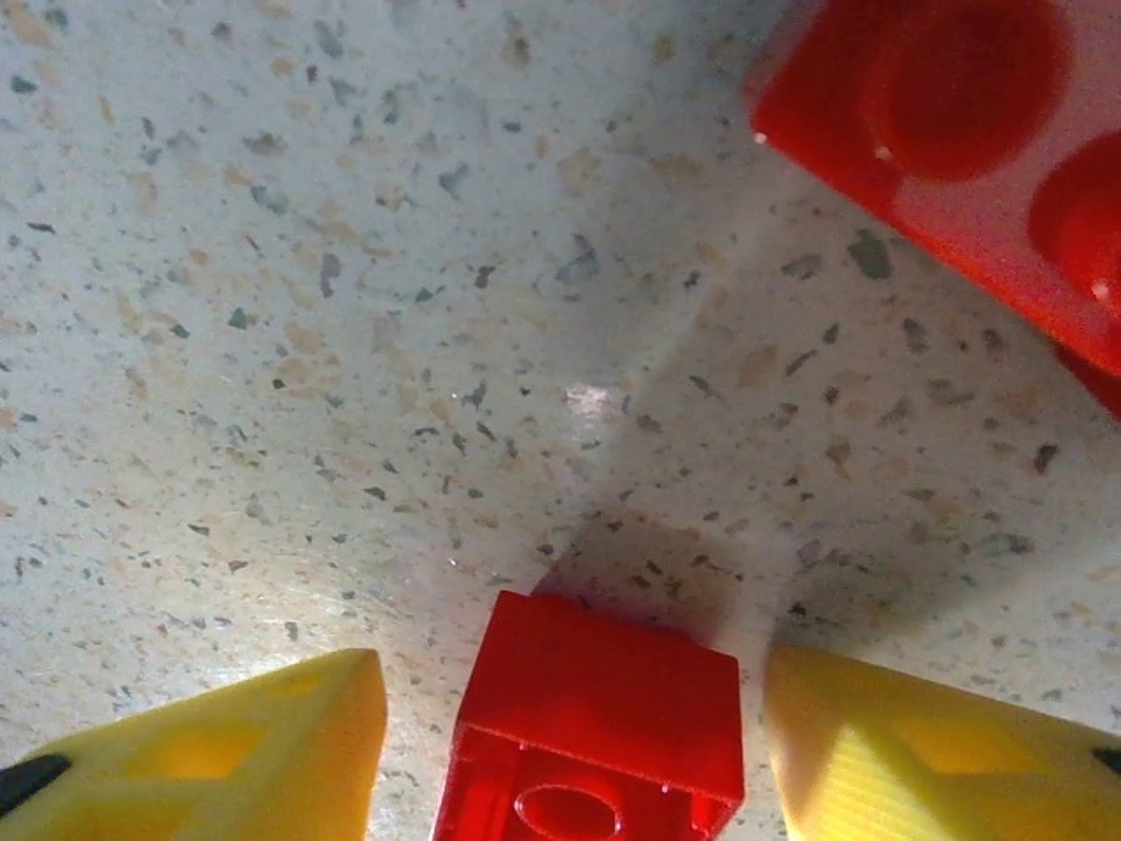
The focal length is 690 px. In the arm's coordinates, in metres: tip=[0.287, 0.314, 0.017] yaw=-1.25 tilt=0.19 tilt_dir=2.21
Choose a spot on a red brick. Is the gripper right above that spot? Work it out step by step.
Red brick: pixel (596, 745)
Where the gripper would land: (573, 682)
Error right in the picture ~ 0.006 m
Error up in the picture ~ 0.011 m (as if seen from straight overhead; perspective puts the point's pixel below the landing spot)
Picture right, in the arm's axes = (cos(yaw), sin(yaw)) = (cos(-1.25), sin(-1.25)) = (0.315, -0.949)
Picture up, in the arm's axes = (-sin(yaw), cos(yaw)) = (0.949, 0.315)
Move = error right * picture right + error up * picture up = 0.006 * (0.315, -0.949) + 0.011 * (0.949, 0.315) = (0.012, -0.002) m
Target = tip + move = (0.287, 0.314) + (0.012, -0.002) = (0.299, 0.312) m
Distance to move = sqrt(0.012**2 + (-0.002)**2) = 0.012 m
Lined up (within 0.02 m)? 0.012 < 0.02, so yes
